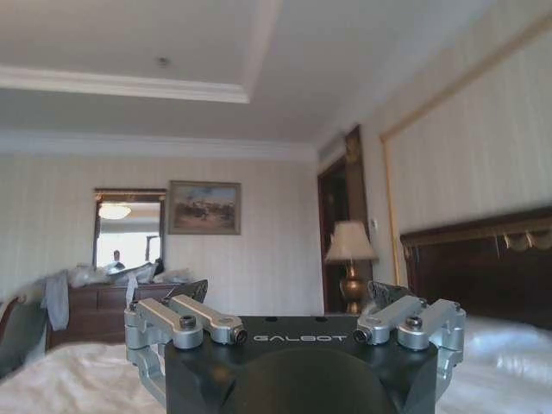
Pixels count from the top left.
Q: camera distance: point (192, 192) less than point (234, 56)? Return a boolean.
A: False
Q: Which one's nearer, point (415, 21) or point (62, 333)?
A: point (415, 21)
Q: Looking at this photo, is point (109, 98) farther from the camera than point (396, 175)? Return a boolean.
A: True
Q: Quick one: depth of point (250, 120), in m?
A: Estimated at 3.52 metres.
Q: Based on this photo, what's the distance between point (234, 56) and point (62, 333), in m?
A: The distance is about 2.75 metres.
